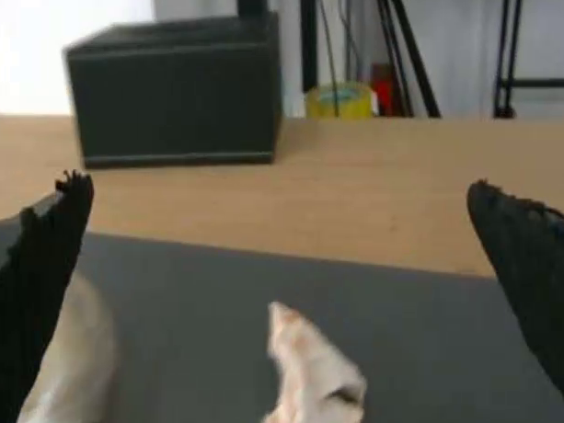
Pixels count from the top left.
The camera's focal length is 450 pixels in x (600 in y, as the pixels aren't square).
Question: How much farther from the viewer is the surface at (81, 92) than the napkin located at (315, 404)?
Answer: About 9.3 in.

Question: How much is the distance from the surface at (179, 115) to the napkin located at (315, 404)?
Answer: About 11.4 in.

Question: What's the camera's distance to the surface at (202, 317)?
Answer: About 10.0 in.

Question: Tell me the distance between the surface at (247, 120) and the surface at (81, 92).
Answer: About 6.3 in.

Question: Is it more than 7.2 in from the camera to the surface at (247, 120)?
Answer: Yes.

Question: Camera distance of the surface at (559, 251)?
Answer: About 3.7 in.

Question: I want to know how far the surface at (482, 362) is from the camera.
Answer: About 8.8 in.

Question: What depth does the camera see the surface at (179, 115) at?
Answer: About 16.2 in.

